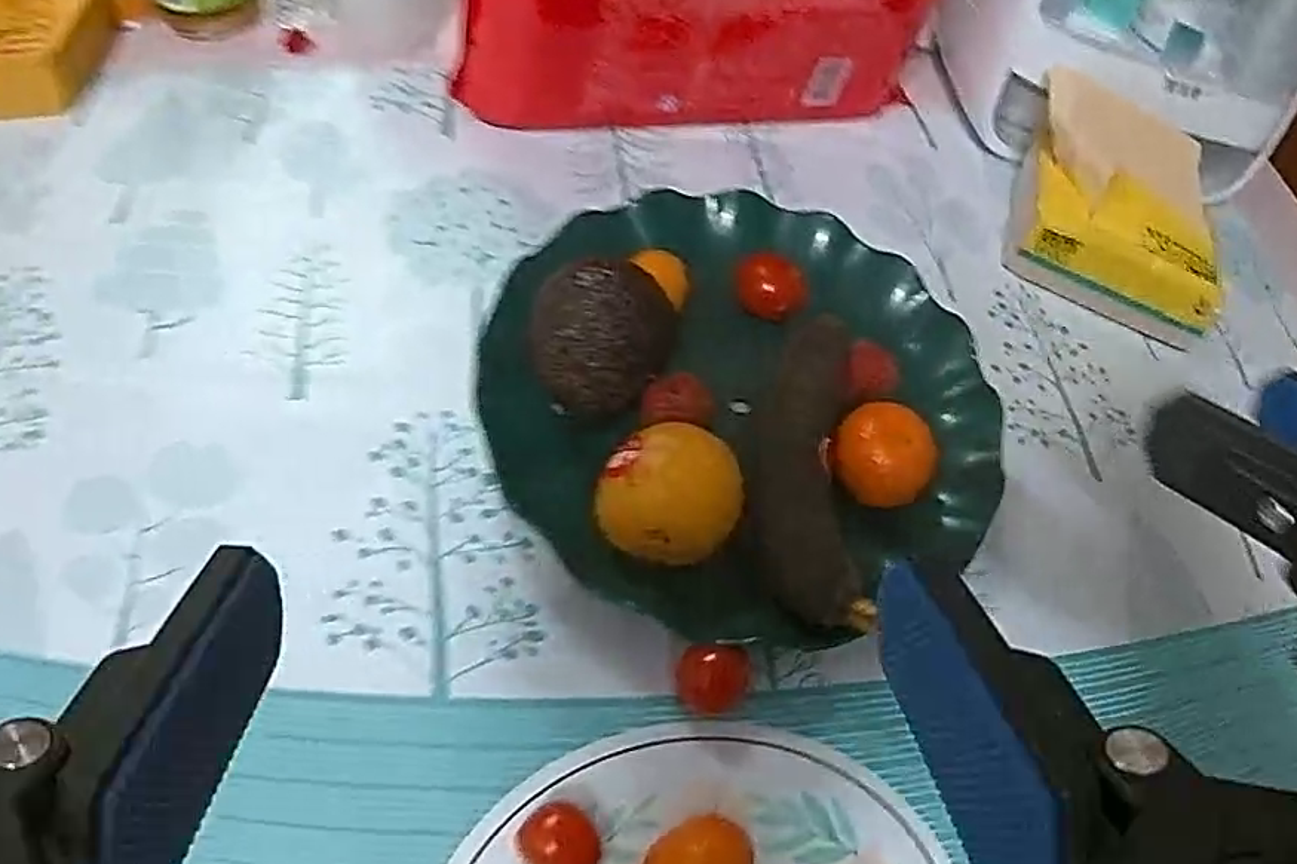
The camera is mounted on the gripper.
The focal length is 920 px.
* **the avocado seen at <601, 324> width:** 58 millimetres.
* **the small red tomato seen at <560, 839> z distance from camera:** 267 millimetres.
* **closer: the avocado seen at <601, 324> or the yellow tissue pack seen at <1112, 230>:** The avocado.
